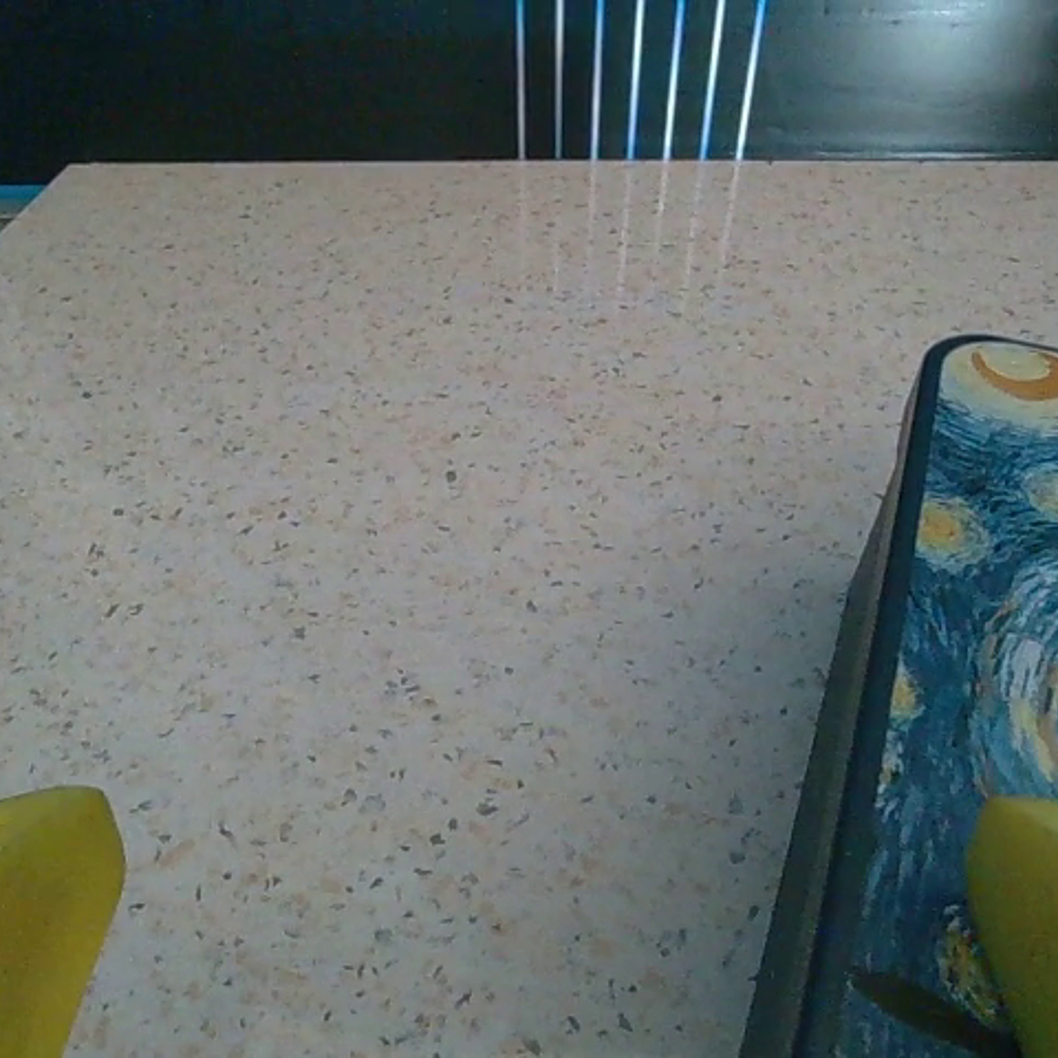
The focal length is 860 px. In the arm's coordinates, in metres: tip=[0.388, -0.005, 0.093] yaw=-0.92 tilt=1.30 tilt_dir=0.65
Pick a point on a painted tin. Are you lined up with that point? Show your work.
Painted tin: pixel (1056, 640)
Where the gripper would land, going straight down: below the picture
Offset right in the picture ≈ 0.074 m
Offset up in the picture ≈ 0.035 m
Picture right, in the arm's axes = (cos(yaw), sin(yaw)) = (cos(-0.92), sin(-0.92)) = (0.606, -0.796)
Picture up, in the arm's axes = (-sin(yaw), cos(yaw)) = (0.796, 0.606)
Move = offset right × picture right + offset up × picture up = 0.074 × (0.606, -0.796) + 0.035 × (0.796, 0.606) = (0.073, -0.038) m
Target = tip + move = (0.388, -0.005) + (0.073, -0.038) = (0.461, -0.043) m
Length of the move = √(0.073² + (-0.038)²) = 0.082 m
Lined up (within 0.02 m)? 0.082 ≥ 0.02, so no
